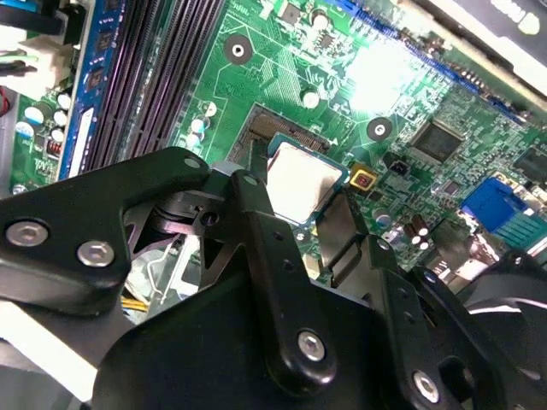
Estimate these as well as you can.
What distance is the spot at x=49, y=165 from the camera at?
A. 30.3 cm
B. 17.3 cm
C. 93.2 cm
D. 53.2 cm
B.

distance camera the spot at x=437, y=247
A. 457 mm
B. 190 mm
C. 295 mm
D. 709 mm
B.

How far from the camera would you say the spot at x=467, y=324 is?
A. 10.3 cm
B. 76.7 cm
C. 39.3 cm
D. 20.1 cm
A.

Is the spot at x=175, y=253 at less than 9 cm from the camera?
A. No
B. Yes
A.

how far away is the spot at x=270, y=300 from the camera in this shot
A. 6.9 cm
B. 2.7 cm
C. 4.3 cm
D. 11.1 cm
A.

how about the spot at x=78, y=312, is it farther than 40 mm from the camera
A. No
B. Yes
B.

